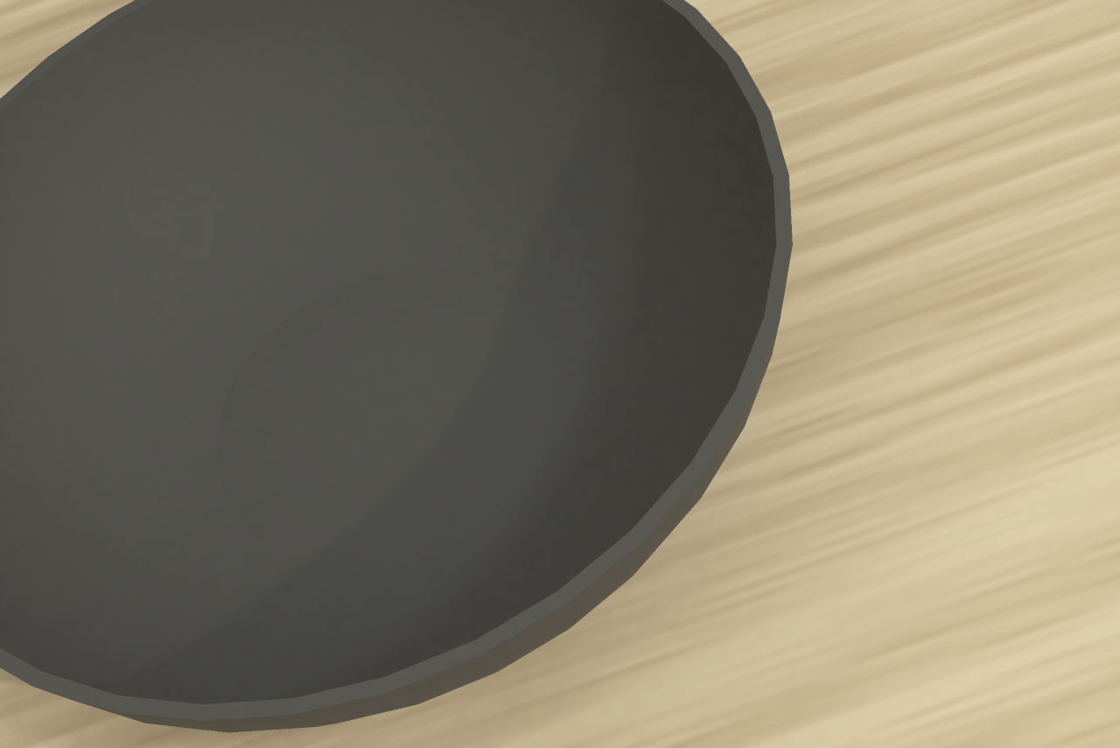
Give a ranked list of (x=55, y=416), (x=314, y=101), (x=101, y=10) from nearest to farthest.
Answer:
(x=55, y=416) → (x=314, y=101) → (x=101, y=10)

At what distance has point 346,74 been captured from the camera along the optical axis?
1.446 ft

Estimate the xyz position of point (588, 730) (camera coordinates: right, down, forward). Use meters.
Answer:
(0.005, 0.069, 0.366)

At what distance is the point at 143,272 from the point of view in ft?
1.430

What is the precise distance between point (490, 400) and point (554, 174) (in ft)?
0.182

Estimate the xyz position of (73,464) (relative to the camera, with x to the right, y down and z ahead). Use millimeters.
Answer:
(-105, 20, 410)

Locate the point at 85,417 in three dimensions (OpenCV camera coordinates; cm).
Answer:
(-10.5, 1.0, 41.8)

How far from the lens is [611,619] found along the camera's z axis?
37.9cm

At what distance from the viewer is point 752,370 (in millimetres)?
335

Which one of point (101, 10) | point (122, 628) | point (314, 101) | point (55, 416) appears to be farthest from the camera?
point (101, 10)

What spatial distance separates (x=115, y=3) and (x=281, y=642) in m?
0.216

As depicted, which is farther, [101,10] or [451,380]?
[101,10]

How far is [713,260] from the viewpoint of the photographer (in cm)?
39.0

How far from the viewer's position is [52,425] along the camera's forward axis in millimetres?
413

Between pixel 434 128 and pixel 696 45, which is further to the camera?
pixel 434 128

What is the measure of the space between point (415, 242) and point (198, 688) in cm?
12.5

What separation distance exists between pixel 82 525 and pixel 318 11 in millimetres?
128

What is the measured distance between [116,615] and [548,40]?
0.510ft

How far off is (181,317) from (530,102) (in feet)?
0.309

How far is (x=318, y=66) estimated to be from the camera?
0.440 meters

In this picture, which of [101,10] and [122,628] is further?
[101,10]

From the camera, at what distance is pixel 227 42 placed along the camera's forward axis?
43.6cm

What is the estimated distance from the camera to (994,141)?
0.425m
